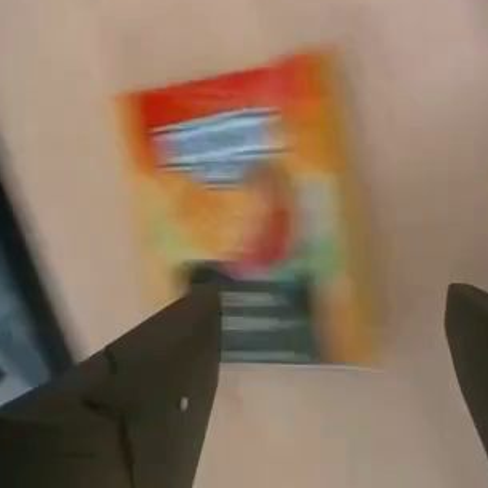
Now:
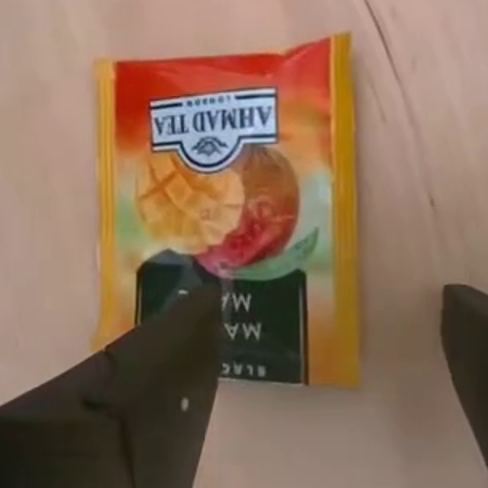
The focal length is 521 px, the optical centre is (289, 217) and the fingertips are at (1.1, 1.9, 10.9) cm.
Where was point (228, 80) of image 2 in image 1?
[223, 104]
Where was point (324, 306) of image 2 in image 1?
[334, 300]
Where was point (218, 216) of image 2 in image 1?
[229, 226]
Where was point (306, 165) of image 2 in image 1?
[307, 177]
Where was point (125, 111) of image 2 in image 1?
[136, 138]
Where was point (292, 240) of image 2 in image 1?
[299, 244]
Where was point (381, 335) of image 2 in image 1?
[395, 322]
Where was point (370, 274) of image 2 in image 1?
[376, 267]
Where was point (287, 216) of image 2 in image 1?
[293, 223]
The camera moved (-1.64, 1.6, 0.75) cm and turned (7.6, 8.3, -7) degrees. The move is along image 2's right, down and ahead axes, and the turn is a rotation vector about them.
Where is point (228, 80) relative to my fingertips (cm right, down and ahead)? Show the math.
In image 1: (223, 104)
Lens distortion: small
Corrected for the turn = (223, 104) rotated by (-7.6, -8.3, 7) degrees = (157, 161)
Shift in y = 161 - 80 = 81 px
Pixels from centre = 161 - 217 = -56 px
Depth = (focal length * move down - pixels from centre * move ahead) / shift = (521 * 1.6 - (-56) * 0.75) / 81 = (833.6 - (-42)) / 81 = 875.6 / 81 = 10.8 cm
Right of the camera = (x - centre x) * depth / focal length = (228 - 289) * 10.8 / 521 = -1.3 cm
Down from the camera = (y - centre y) * depth / focal length = (80 - 217) * 10.8 / 521 = -2.8 cm
From the fingertips = (right, down, depth) - fingertips = (-1.3, -2.8, 10.8) - (1.1, 1.9, 10.9) = (-2.4, -4.7, -0.1) cm
Would the fingertips close on that exact spot? no
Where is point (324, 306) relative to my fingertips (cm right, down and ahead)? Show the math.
In image 1: (334, 300)
Lens distortion: small
Corrected for the turn = (334, 300) rotated by (-7.6, -8.3, 7) degrees = (244, 373)
Shift in x = 244 - 324 = -80 px
Pixels from centre = 244 - 289 = -45 px
Depth = (focal length * move right - pixels from centre * move ahead) / shift = (521 * (-1.64) - (-45) * 0.75) / (-80) = (-854.44 - (-33.75)) / (-80) = -820.69 / (-80) = 10.3 cm
Right of the camera = (x - centre x) * depth / focal length = (324 - 289) * 10.3 / 521 = 0.7 cm
Down from the camera = (y - centre y) * depth / focal length = (306 - 217) * 10.3 / 521 = 1.8 cm
From the fingertips = (right, down, depth) - fingertips = (0.7, 1.8, 10.3) - (1.1, 1.9, 10.9) = (-0.4, -0.1, -0.6) cm
Would the fingertips close on that exact spot? yes
